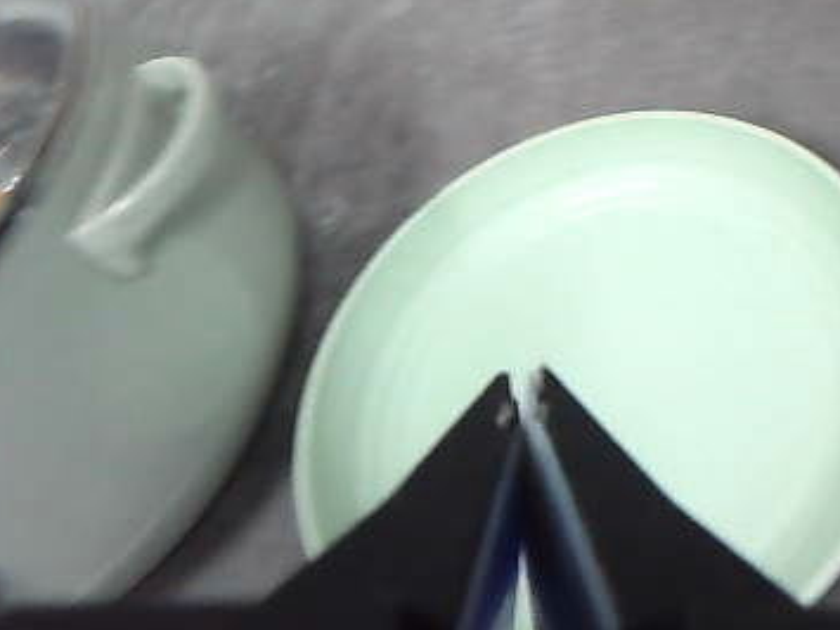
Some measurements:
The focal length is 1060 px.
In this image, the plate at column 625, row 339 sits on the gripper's right.
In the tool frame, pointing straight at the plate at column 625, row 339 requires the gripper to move down.
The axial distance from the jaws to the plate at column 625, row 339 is 20 centimetres.
